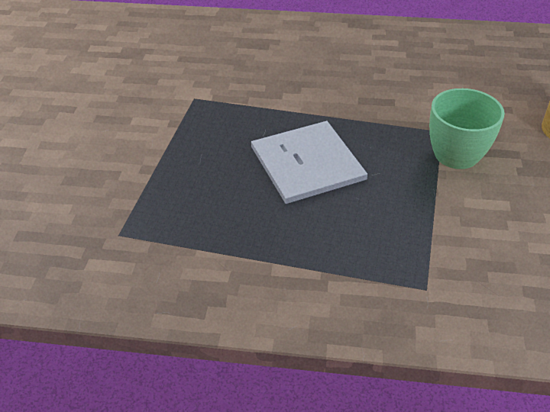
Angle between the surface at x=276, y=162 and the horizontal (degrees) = 0
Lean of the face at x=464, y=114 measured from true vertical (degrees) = 11
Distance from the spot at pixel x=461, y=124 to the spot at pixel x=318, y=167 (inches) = 8.4
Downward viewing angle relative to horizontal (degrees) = 45
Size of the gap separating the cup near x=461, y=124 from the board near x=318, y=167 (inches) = 3.9
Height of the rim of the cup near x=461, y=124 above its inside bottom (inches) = 2.9
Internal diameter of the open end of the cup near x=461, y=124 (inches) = 3.3
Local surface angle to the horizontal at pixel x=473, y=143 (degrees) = 85
